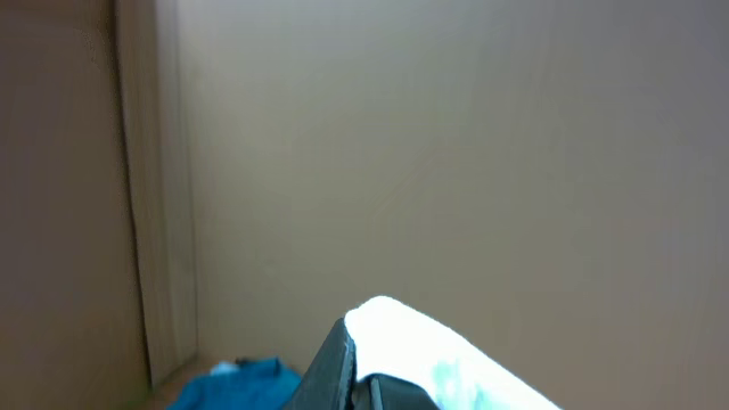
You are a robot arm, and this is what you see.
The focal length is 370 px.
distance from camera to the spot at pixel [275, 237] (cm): 63.3
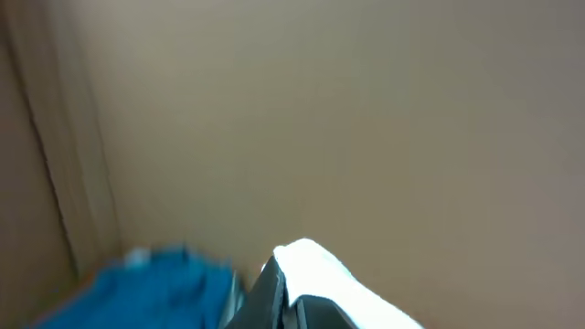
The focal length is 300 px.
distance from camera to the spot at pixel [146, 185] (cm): 63.0
